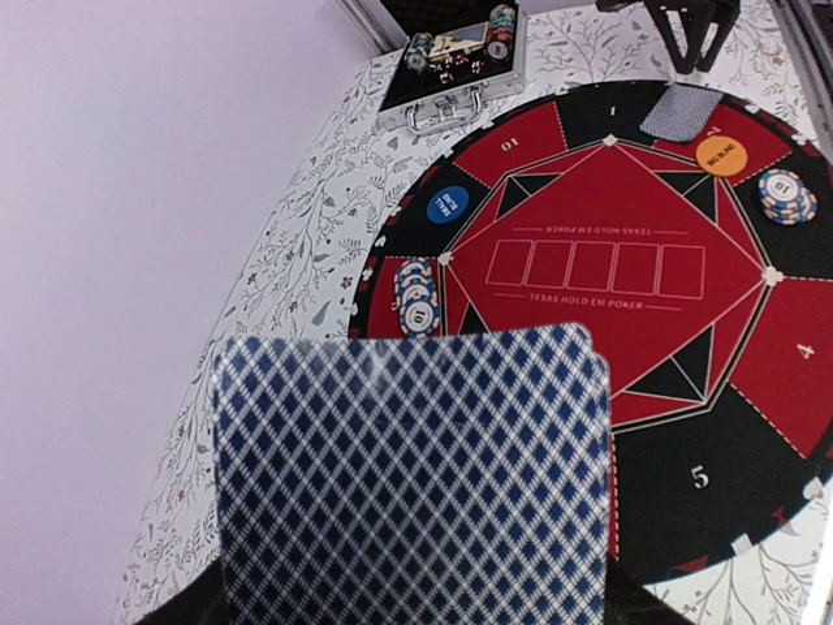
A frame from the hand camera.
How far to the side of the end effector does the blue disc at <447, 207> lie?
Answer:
Right 3.3 cm
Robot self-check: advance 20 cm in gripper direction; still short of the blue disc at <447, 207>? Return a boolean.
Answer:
True
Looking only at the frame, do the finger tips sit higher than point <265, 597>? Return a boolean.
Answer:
True
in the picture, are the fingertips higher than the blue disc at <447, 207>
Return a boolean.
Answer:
False
